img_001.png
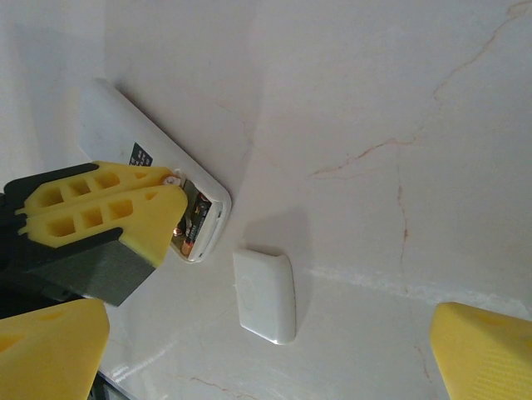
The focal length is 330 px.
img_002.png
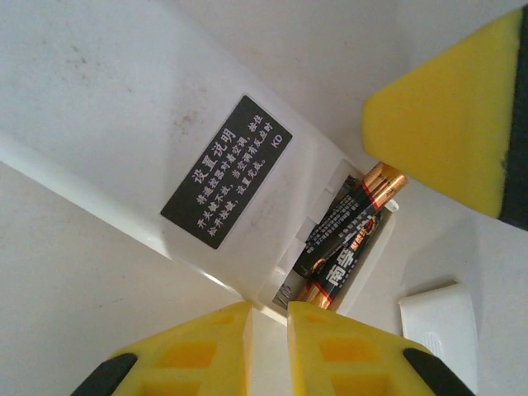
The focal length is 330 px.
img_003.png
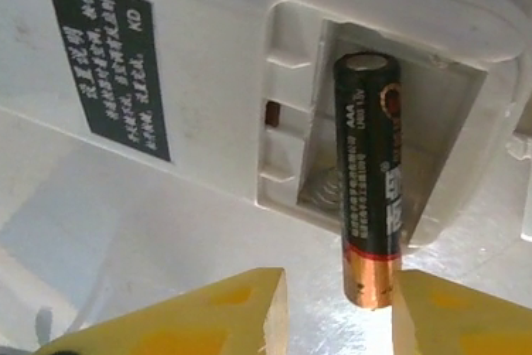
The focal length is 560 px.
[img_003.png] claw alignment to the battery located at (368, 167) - 0.004 m right / 0.025 m up
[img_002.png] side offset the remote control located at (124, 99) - 0.035 m left
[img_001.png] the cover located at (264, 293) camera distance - 0.168 m
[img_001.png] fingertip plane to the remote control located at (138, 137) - 0.117 m
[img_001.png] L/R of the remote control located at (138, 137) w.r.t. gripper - left
